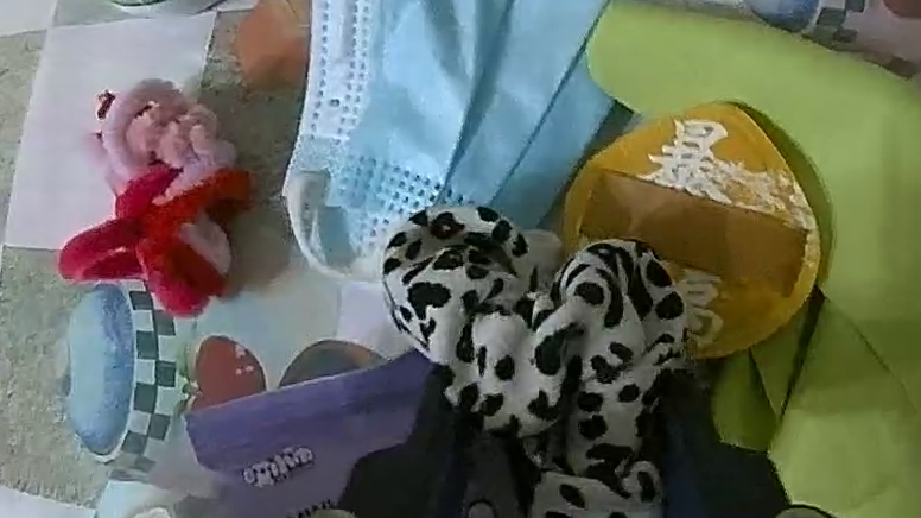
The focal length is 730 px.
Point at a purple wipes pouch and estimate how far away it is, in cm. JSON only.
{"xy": [284, 453], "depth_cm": 13.5}
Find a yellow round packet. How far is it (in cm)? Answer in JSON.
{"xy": [699, 184], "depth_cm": 14.6}
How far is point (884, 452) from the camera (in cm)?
13.9
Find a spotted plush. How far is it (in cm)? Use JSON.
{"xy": [554, 361], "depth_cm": 10.5}
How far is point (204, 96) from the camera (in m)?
0.17
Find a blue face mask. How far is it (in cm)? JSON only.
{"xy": [449, 82], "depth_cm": 15.0}
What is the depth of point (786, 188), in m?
0.14
